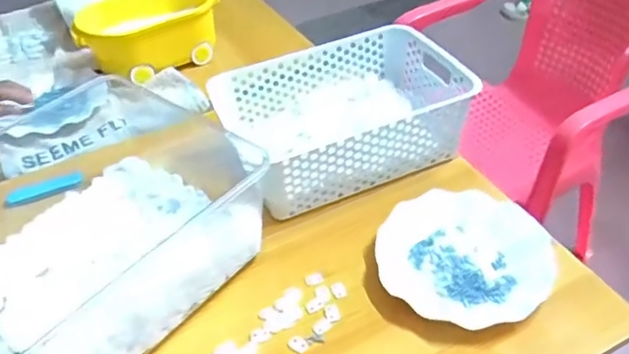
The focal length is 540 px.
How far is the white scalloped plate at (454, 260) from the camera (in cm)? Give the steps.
Edges: (375, 259), (556, 259)
True size: about 20.1 cm
Size in pixels = 556 - 375 = 181 px
Depth = focal length * true size / size in pixels = 540 * 20.1 / 181 = 60.0 cm
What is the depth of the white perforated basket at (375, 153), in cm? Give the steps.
Edges: (251, 140), (463, 64)
True size: about 29.8 cm
Size in pixels = sqrt((463 - 251)^2 + (140 - 64)^2) = 225 px
Depth = focal length * true size / size in pixels = 540 * 29.8 / 225 = 71.5 cm
